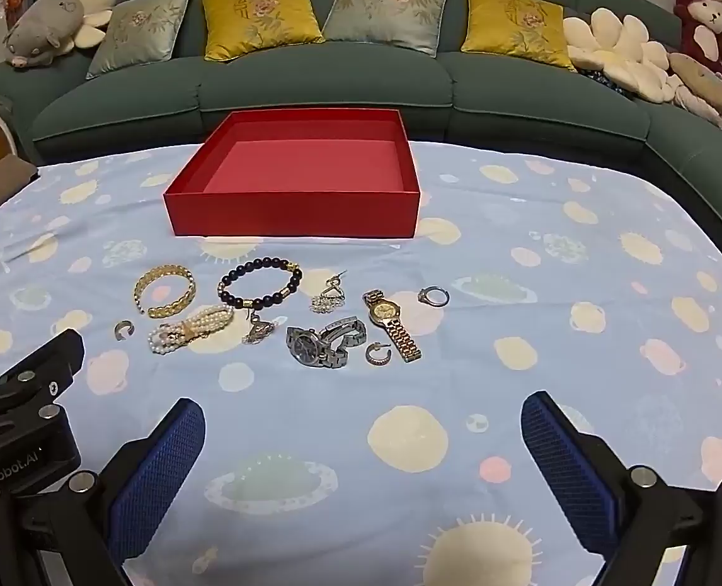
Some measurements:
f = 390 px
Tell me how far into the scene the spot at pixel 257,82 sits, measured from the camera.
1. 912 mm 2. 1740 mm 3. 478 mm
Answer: 1. 912 mm
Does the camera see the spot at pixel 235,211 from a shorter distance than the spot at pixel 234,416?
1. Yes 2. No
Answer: 2. No
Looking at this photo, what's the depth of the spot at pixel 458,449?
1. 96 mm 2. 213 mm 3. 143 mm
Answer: 2. 213 mm
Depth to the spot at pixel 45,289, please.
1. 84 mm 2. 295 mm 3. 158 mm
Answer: 2. 295 mm
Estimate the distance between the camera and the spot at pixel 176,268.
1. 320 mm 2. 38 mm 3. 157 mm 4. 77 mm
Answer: 1. 320 mm
